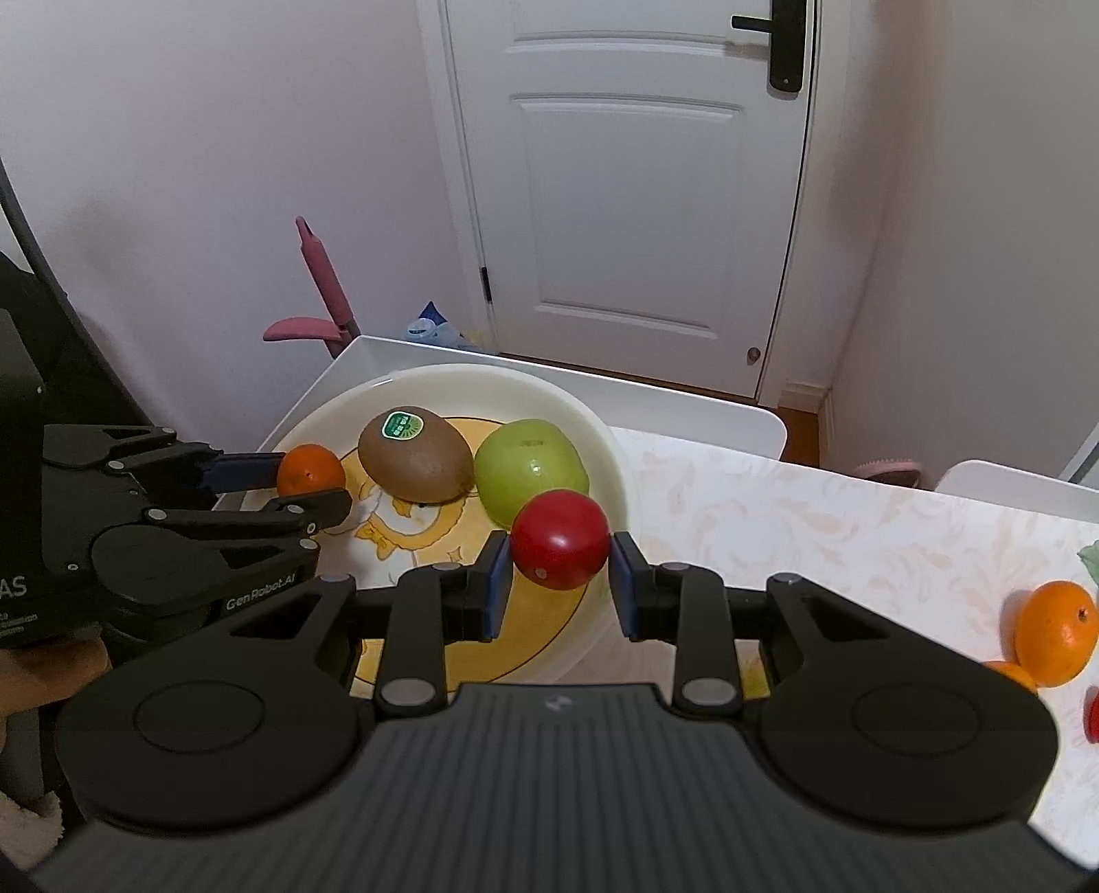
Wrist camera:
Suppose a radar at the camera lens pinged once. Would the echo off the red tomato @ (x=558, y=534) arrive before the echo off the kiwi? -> yes
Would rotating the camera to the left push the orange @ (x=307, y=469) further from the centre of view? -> no
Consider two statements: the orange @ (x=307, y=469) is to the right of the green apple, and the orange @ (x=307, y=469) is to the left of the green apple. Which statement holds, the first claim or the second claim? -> the second claim
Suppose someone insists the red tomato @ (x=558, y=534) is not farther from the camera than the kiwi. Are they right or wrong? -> right
